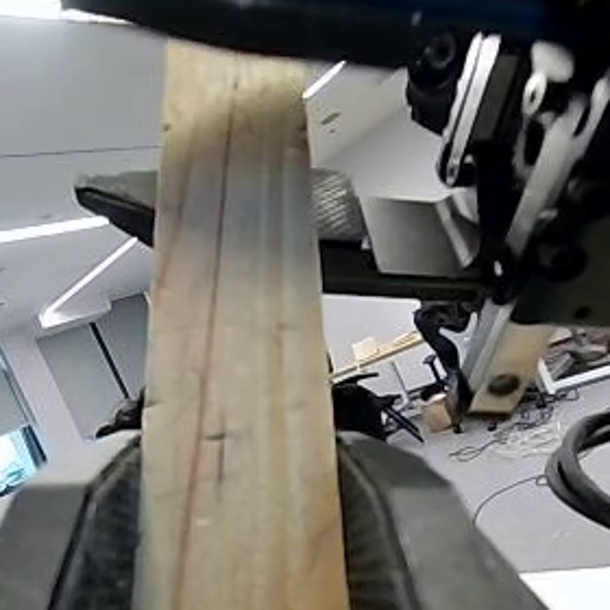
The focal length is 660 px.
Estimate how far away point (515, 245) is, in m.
0.138
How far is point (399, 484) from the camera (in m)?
0.077
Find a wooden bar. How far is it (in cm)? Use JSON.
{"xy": [238, 251], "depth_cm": 10.8}
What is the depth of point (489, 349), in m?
0.152
